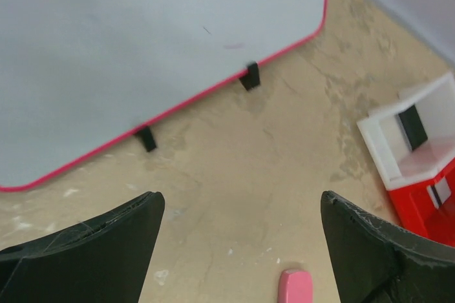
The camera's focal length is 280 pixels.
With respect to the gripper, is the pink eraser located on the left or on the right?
right

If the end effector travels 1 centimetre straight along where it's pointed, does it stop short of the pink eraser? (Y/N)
Y

